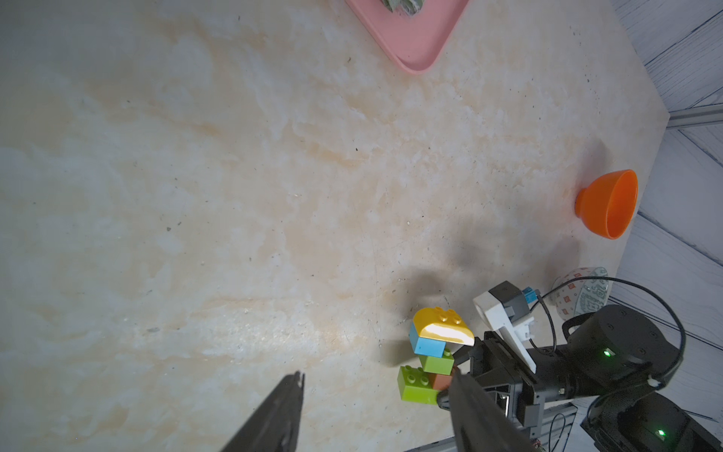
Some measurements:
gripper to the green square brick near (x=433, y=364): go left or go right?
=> right
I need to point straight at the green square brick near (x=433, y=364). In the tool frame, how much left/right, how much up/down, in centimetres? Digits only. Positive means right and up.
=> 7.1, -15.4
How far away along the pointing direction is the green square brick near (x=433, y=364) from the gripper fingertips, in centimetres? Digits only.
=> 12.7
